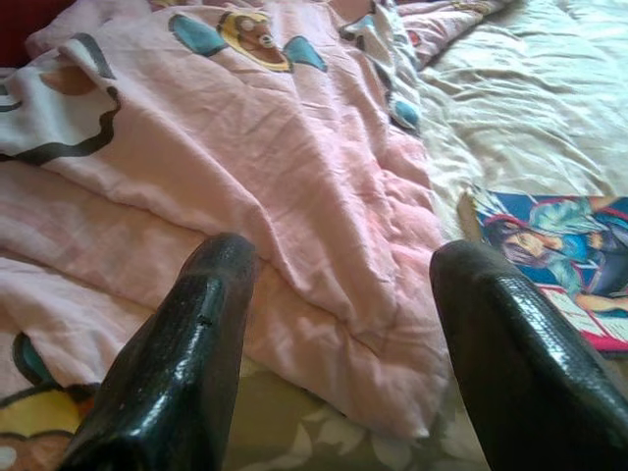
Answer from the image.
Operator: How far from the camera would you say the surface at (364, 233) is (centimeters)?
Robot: 26.1
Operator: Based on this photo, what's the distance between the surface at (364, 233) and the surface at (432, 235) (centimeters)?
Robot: 6.3
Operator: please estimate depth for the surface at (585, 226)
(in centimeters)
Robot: 34.5
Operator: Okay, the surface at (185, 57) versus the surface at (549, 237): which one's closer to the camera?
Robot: surface at (185, 57)
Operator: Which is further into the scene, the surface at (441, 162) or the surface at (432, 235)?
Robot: surface at (441, 162)
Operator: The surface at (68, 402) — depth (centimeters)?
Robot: 19.0
